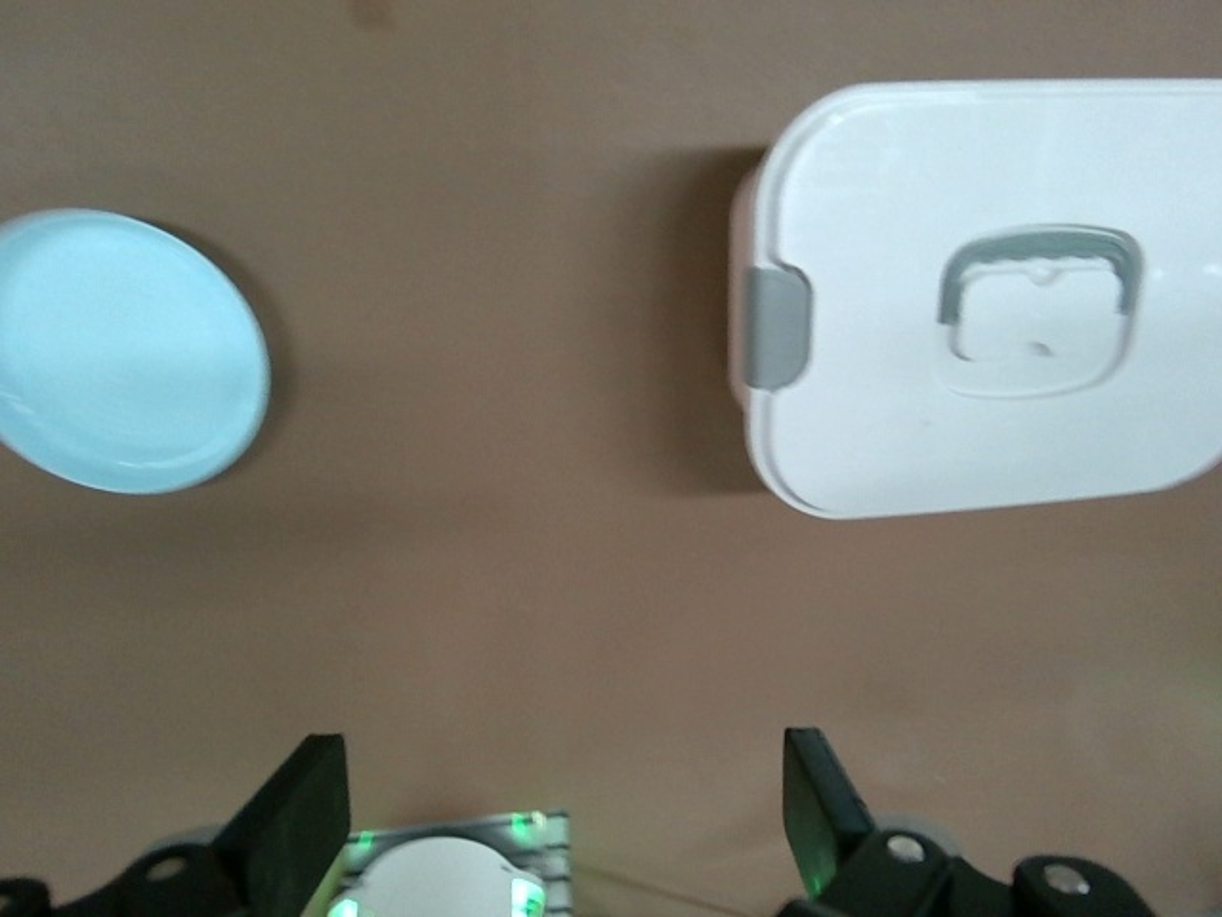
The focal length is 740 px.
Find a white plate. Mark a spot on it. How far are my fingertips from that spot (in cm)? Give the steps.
Where the fingertips would meet: at (570, 746), depth ≈ 16.4 cm
White plate: at (134, 352), depth ≈ 49.6 cm
Ahead = object depth − fingertip depth = 49.6 − 16.4 = 33.2 cm
Right of the fingertips ≈ -31.6 cm
Down from the fingertips ≈ -13.9 cm
Distance = √(ahead² + right² + down²) = √(33.2² + (-31.6)² + (-13.9)²) = 47.9 cm
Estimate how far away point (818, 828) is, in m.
0.12
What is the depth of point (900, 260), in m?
0.40
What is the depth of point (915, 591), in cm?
64.8
